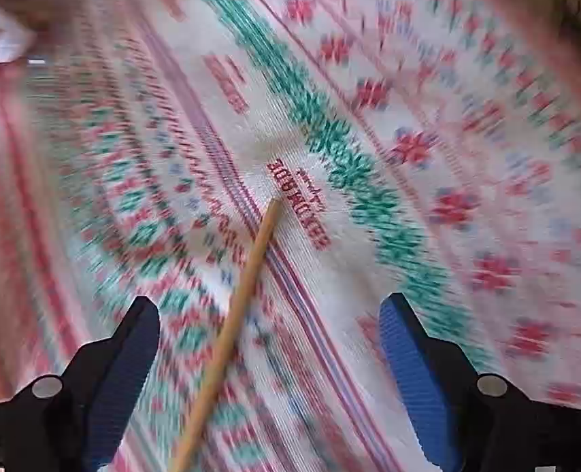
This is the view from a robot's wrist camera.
The surface at (109, 333) vs the surface at (275, 414): is the first one farther from the camera? Write 1 for yes and 0 for no. Answer: 1
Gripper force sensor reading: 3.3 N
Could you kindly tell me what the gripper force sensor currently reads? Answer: It reads 3.3 N.
Checking: how far is the surface at (301, 457) from my camera right now? Give it in cm. Answer: Roughly 14.9 centimetres
Which is nearer to the camera, would you say: the surface at (473, 189) or the surface at (137, 256)? Answer: The surface at (473, 189)
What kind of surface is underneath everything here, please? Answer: It is a patterned woven cloth.
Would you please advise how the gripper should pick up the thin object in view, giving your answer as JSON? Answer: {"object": "thin wooden stick", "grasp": "close the fingers across its narrow width, near the middle of its length", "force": "gentle", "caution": "avoid pinching the cloth underneath"}
Need depth of the loose chopstick at (222, 356) from the camera. Give it in cm. Answer: Roughly 16.5 centimetres
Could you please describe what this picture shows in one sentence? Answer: A thin wooden stick, possibly a chopstick, lies on a white cloth patterned in red, green and blue, with two dark gripper fingers with blue inner pads at the bottom of the view.
